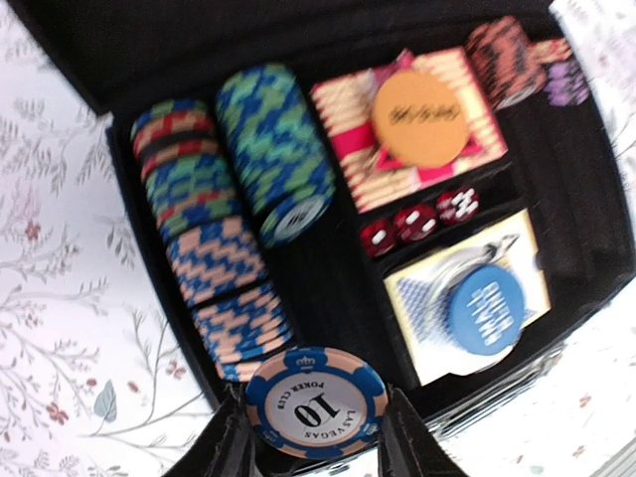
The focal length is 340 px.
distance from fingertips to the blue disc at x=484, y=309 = 100 millimetres
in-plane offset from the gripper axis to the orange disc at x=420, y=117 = 48 millimetres to the right, 73 millimetres up
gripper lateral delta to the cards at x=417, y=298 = 50 millimetres to the right
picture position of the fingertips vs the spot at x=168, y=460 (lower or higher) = higher
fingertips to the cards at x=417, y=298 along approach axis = 68 millimetres
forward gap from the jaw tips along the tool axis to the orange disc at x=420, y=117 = 90 millimetres
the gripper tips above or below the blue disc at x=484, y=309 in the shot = below
